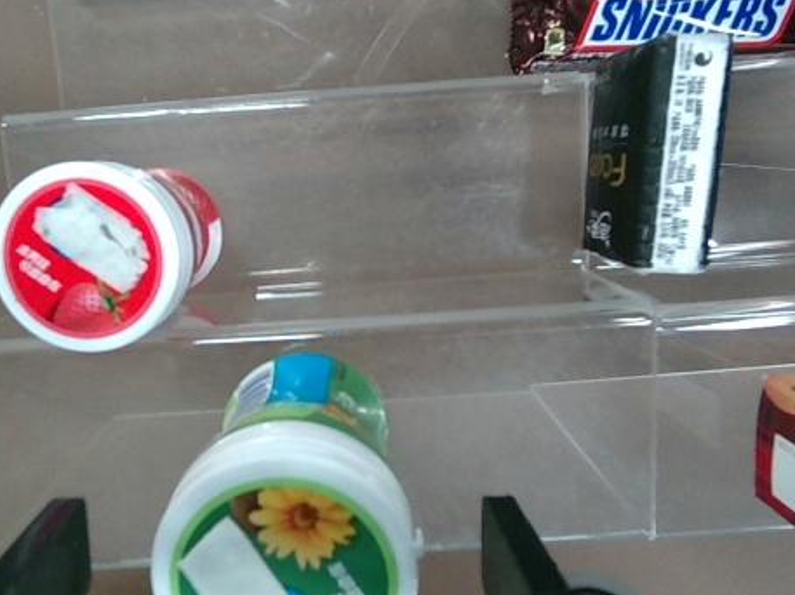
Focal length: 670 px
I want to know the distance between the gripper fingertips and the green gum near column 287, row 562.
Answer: Roughly 0.9 in.
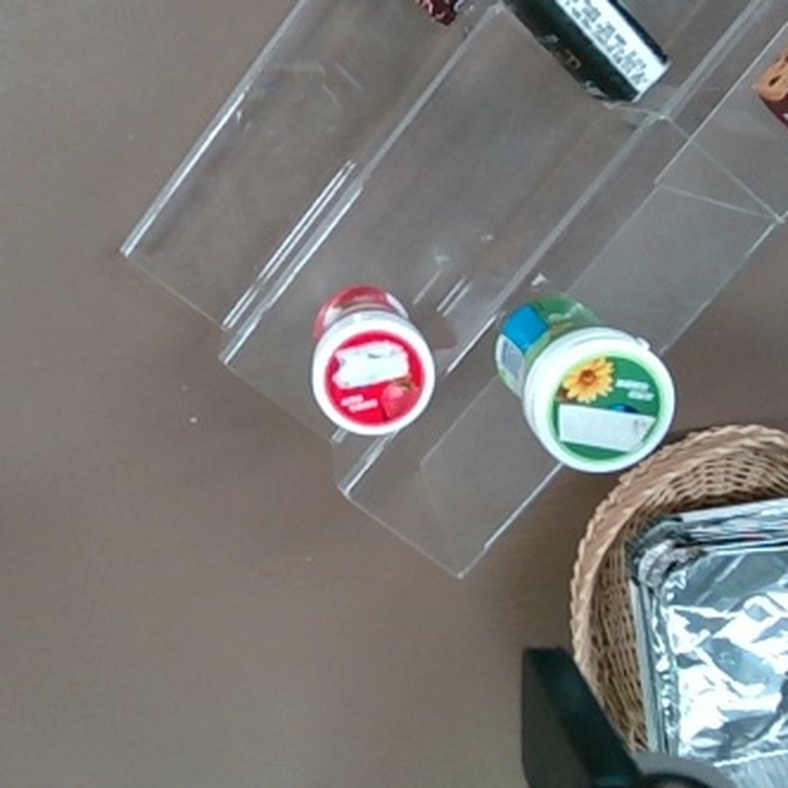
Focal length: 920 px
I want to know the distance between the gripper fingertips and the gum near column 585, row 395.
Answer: Roughly 8.8 in.
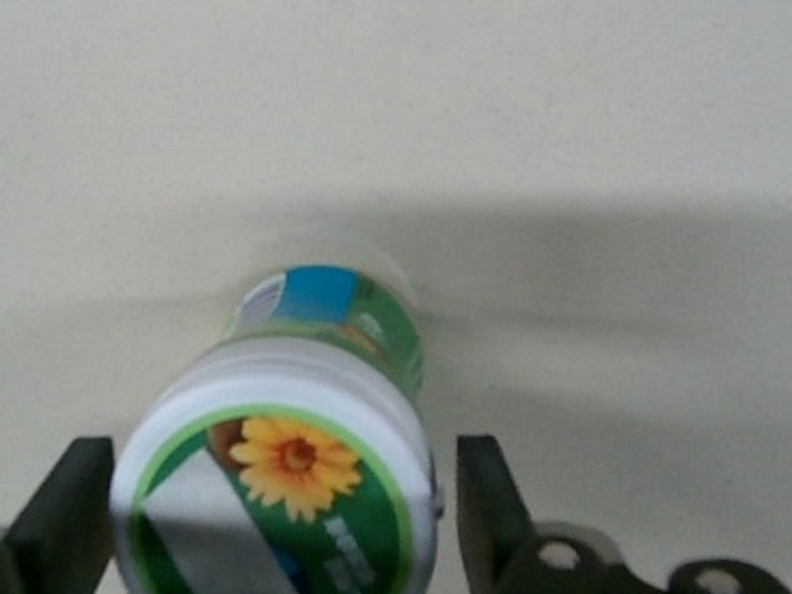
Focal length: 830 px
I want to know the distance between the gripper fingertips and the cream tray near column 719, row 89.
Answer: Roughly 5.3 in.
